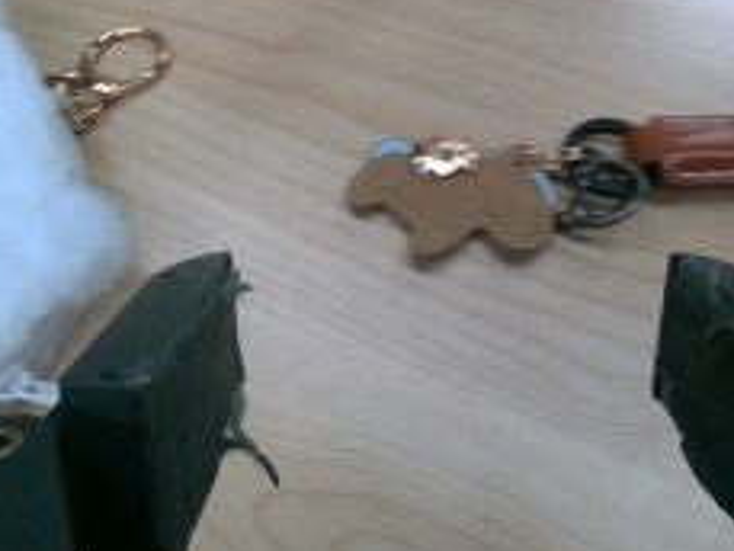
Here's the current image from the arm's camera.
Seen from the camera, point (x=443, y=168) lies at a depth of twenty centimetres.
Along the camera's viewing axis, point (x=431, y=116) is twenty-one centimetres out.
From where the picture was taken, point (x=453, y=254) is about nineteen centimetres away.
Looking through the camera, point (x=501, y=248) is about nineteen centimetres away.
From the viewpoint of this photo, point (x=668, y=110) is twenty-one centimetres away.
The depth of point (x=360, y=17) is twenty-three centimetres.
